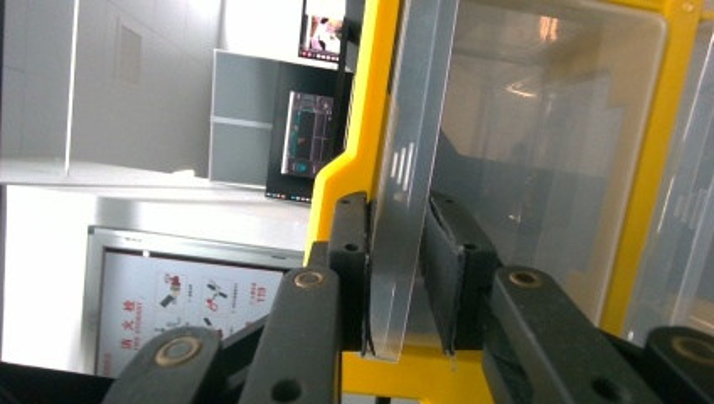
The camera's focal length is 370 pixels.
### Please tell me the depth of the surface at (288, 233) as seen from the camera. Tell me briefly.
Measured from the camera, the surface at (288, 233) is 48.9 in away.

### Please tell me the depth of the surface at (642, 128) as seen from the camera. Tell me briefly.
Measured from the camera, the surface at (642, 128) is 4.6 in away.

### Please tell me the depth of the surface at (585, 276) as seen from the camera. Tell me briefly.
Measured from the camera, the surface at (585, 276) is 4.2 in away.

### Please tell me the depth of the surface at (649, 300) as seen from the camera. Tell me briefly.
Measured from the camera, the surface at (649, 300) is 4.1 in away.

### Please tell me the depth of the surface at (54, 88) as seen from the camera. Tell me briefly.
Measured from the camera, the surface at (54, 88) is 77.6 in away.

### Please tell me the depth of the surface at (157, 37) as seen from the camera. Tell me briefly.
Measured from the camera, the surface at (157, 37) is 108.6 in away.

